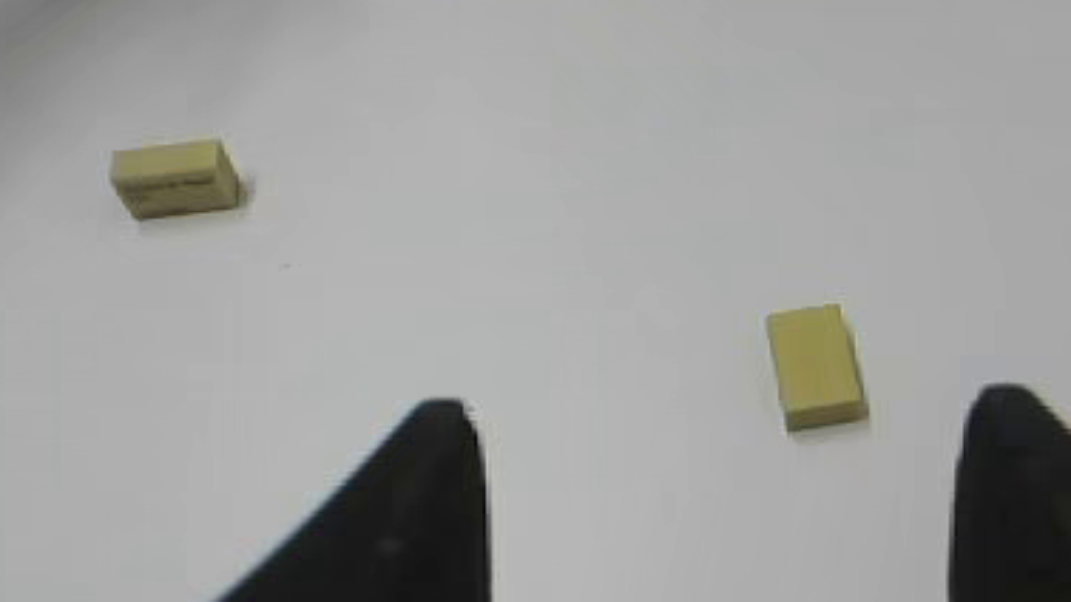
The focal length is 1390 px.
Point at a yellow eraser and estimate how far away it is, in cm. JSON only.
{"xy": [811, 342], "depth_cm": 37.5}
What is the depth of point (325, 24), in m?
0.48
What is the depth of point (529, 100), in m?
0.45
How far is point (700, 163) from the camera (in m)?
0.43
